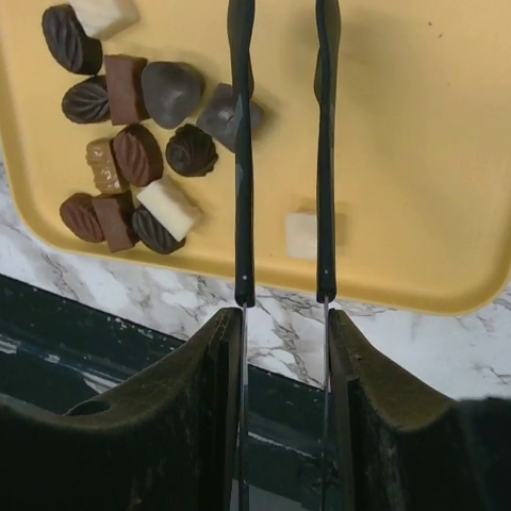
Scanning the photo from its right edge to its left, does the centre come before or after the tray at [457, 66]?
after
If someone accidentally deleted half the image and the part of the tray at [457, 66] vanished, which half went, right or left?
right
